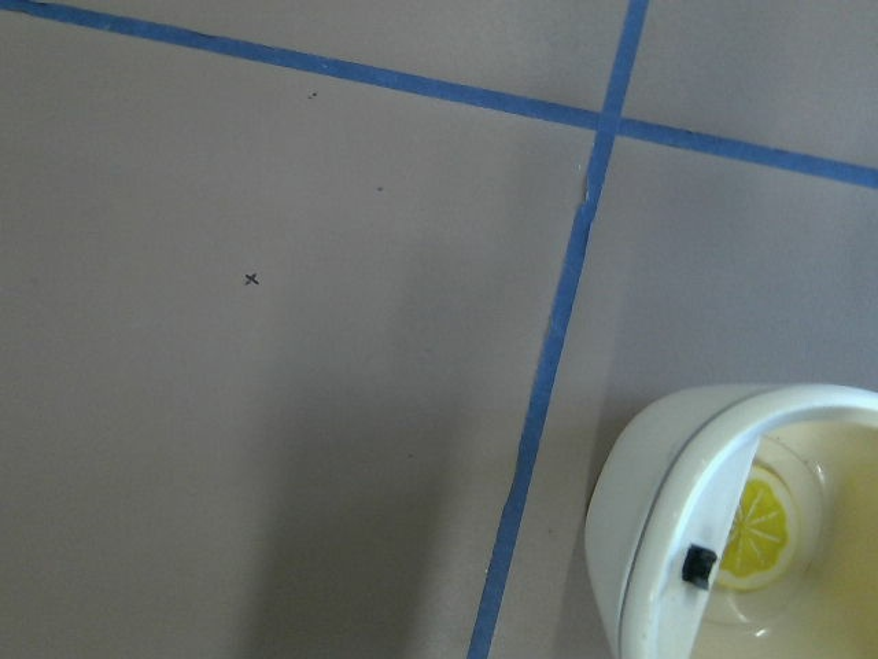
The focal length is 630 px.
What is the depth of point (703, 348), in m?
0.327
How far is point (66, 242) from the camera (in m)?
0.355
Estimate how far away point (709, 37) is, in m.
0.335
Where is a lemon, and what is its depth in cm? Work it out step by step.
Position in the image: (757, 556)
Opposite edges: (747, 589), (780, 480)
Size in the image = √((780 - 747)² + (589 - 480)²) = 114 px
Physical size ≈ 5.7 cm
Distance from the camera = focal length × physical size / size in the image = 630 × 5.7 / 114 = 31.5 cm
